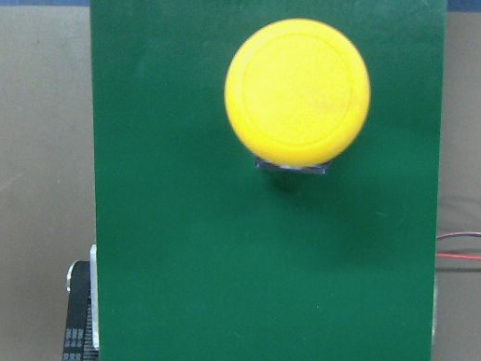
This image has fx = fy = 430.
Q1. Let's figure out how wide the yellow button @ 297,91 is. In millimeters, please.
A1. 44 millimeters

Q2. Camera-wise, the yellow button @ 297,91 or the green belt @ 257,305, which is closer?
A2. the yellow button

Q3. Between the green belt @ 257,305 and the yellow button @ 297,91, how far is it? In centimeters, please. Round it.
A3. 10 centimeters

